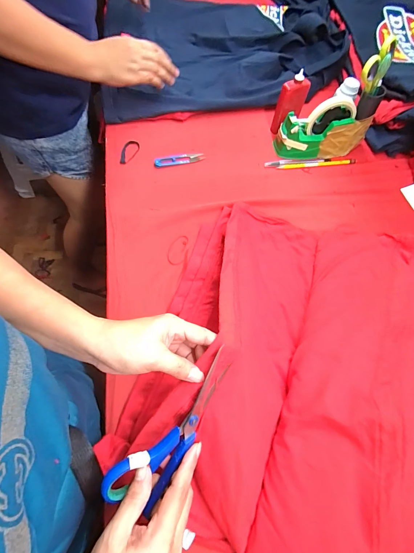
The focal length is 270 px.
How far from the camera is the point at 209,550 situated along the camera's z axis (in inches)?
12.58

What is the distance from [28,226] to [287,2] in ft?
4.93

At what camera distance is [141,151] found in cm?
57.2

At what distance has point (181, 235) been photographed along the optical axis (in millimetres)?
494

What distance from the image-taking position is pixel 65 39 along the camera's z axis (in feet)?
1.54

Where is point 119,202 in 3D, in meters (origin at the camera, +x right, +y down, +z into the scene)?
(-0.166, -0.140, 0.519)

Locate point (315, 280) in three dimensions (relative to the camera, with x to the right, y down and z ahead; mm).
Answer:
(174, 7, 441)

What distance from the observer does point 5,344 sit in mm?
203

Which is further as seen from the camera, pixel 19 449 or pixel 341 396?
pixel 341 396

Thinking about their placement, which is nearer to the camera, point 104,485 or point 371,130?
point 104,485

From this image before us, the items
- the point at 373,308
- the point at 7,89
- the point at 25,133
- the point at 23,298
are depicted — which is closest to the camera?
the point at 23,298

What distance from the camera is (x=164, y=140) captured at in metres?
0.59

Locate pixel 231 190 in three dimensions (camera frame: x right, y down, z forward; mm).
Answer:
(49, -170, 546)

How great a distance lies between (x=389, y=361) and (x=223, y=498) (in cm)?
25.2

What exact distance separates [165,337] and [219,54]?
799mm

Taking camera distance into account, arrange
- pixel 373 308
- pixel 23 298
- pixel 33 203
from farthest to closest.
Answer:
pixel 33 203 → pixel 373 308 → pixel 23 298

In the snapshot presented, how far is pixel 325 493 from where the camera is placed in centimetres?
29.3

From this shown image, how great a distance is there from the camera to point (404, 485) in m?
0.28

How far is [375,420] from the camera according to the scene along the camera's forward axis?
0.956 feet

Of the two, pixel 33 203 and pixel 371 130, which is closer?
pixel 371 130

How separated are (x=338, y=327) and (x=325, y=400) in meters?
0.10

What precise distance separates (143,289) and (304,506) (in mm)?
344

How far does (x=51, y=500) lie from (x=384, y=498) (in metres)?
0.32
